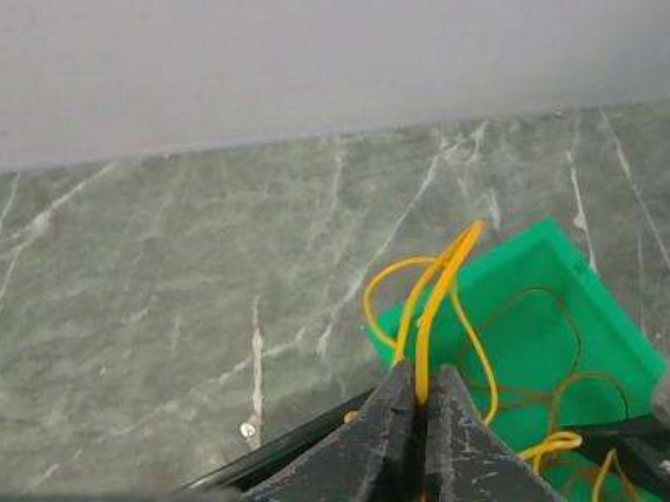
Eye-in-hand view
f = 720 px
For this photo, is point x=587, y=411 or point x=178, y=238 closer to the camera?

point x=587, y=411

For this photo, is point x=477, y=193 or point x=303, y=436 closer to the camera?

point x=303, y=436

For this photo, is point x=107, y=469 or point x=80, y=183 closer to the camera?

point x=107, y=469

